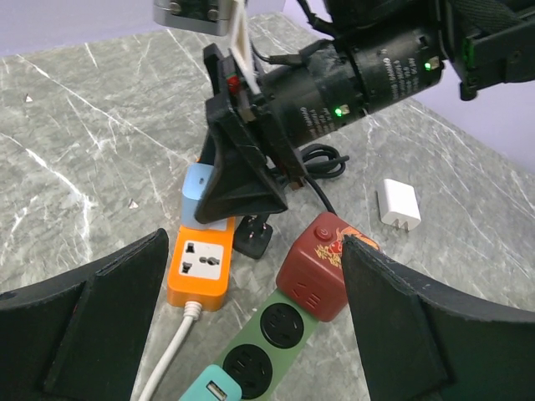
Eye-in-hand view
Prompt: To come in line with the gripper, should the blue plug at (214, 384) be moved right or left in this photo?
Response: right

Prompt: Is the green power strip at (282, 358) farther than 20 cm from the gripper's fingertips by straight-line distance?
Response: No.

